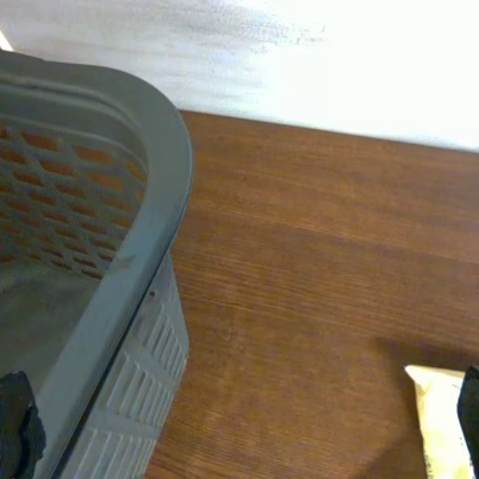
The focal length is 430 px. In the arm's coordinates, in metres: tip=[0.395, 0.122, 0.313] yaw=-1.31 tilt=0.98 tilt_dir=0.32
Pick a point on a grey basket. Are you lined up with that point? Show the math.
Grey basket: pixel (7, 157)
Where the gripper would land if lowered vertically: (275, 466)
Offset right in the picture ≈ -0.172 m
Offset up in the picture ≈ 0.172 m
Picture right, in the arm's axes = (cos(yaw), sin(yaw)) = (cos(-1.31), sin(-1.31)) = (0.258, -0.966)
Picture up, in the arm's axes = (-sin(yaw), cos(yaw)) = (0.966, 0.258)
Move = offset right · picture right + offset up · picture up = -0.172 · (0.258, -0.966) + 0.172 · (0.966, 0.258) = (0.122, 0.211) m
Goal = tip + move = (0.395, 0.122) + (0.122, 0.211) = (0.517, 0.333) m
Length of the move = √(0.122² + 0.211²) = 0.244 m
Lined up (within 0.02 m)? 0.244 ≥ 0.02, so no
